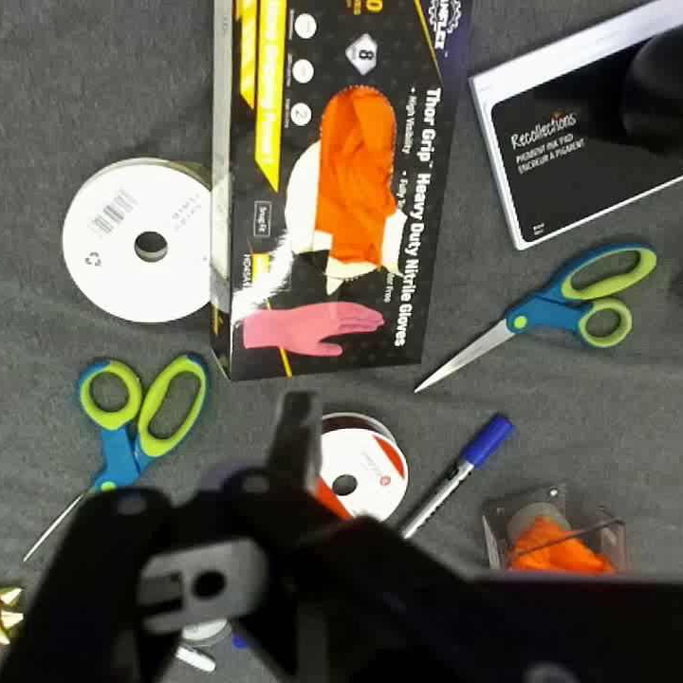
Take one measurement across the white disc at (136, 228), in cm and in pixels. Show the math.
Real size ≈ 10.1 cm
Edges: (135, 321), (137, 159)
Apparent size = sqrt((137 - 135)^2 + (321 - 159)^2) = 162 px
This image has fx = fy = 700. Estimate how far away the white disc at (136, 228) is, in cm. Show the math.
Distance = focal length * real size / apparent size = 700 * 10.1 / 162 = 43.6 cm
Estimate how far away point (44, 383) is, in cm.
46.7
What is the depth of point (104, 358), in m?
0.468
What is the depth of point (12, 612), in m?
0.528
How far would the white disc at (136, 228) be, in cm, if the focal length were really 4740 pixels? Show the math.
Distance = focal length * real size / apparent size = 4740 * 10.1 / 162 = 295.5 cm
